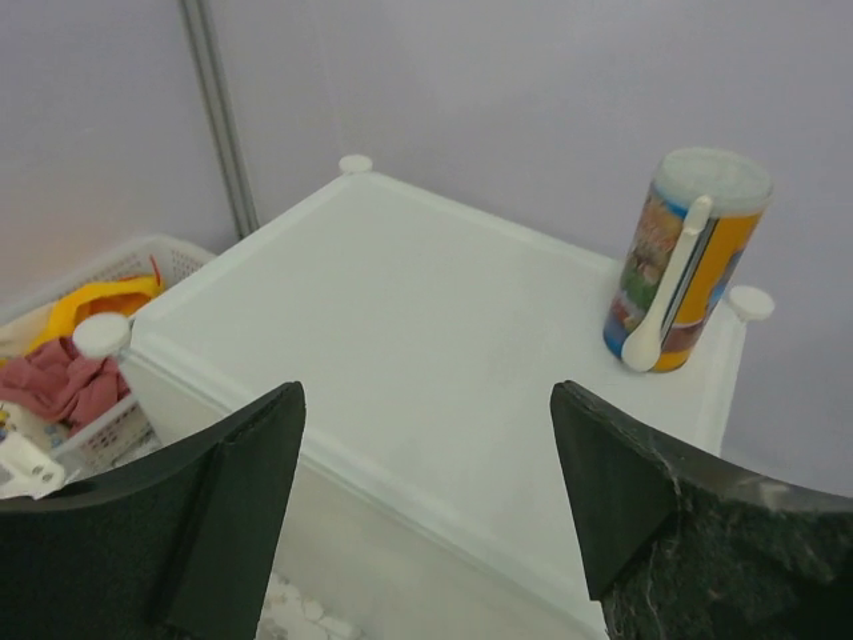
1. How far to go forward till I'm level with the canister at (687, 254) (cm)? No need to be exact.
Around 14 centimetres to go.
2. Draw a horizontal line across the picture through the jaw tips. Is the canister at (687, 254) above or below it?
The canister at (687, 254) appears above the jaw tips in the picture.
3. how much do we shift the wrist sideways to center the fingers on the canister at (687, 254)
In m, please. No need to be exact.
About 0.15 metres to the right.
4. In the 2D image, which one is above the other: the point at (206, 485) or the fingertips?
The fingertips appear above the point at (206, 485) in the 2D image.
